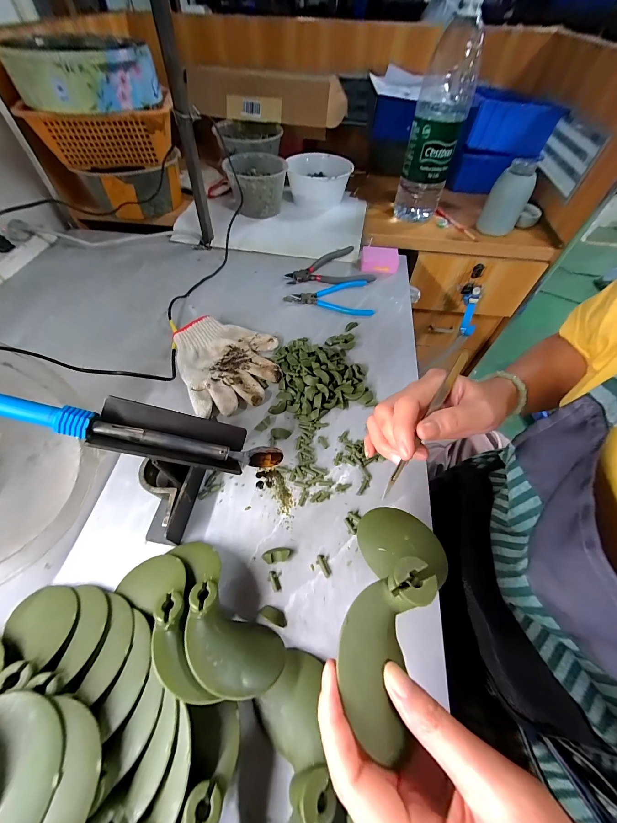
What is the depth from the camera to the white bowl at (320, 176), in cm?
71.0
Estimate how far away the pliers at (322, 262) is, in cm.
58.5
